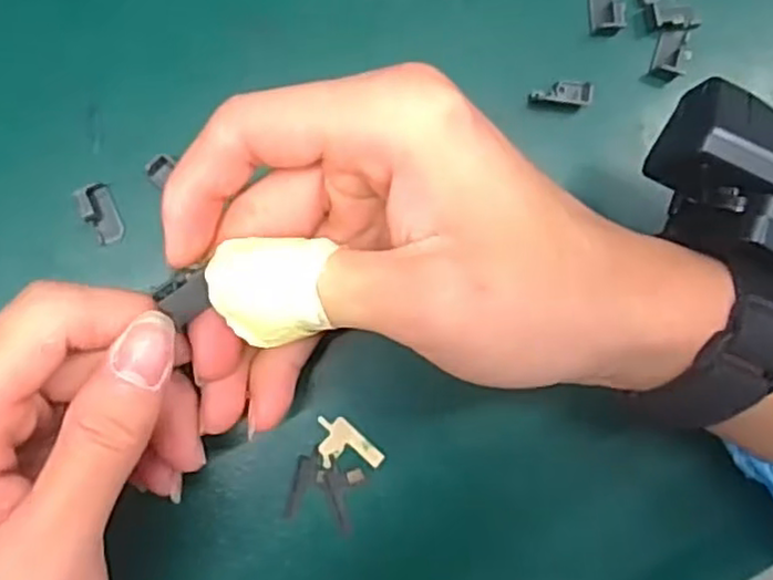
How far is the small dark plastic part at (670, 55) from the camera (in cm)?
29.4
